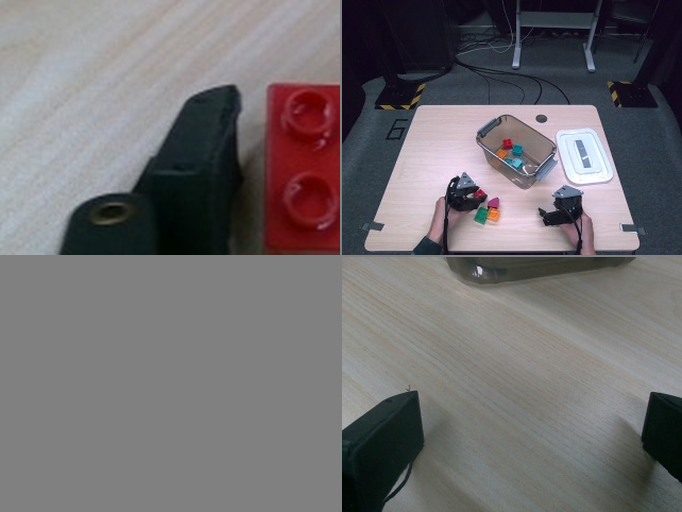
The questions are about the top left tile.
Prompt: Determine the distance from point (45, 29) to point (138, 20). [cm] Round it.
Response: 2 cm

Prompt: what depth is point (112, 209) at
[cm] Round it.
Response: 7 cm

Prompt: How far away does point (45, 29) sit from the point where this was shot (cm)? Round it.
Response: 13 cm

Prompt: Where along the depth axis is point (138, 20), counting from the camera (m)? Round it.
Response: 0.13 m

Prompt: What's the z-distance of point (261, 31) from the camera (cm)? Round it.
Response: 13 cm

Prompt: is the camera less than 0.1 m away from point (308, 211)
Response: yes

